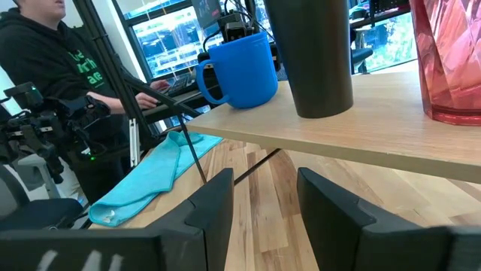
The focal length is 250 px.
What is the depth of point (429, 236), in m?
0.04
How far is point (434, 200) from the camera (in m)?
0.30
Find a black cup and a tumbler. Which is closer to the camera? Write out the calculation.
Black cup: pixel (310, 55), depth ≈ 22.3 cm
Tumbler: pixel (449, 56), depth ≈ 16.7 cm
Compare the depths: 16.7 < 22.3
Closer to the camera: tumbler
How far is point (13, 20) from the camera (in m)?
0.82
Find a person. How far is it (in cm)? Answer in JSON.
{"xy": [52, 83], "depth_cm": 85.7}
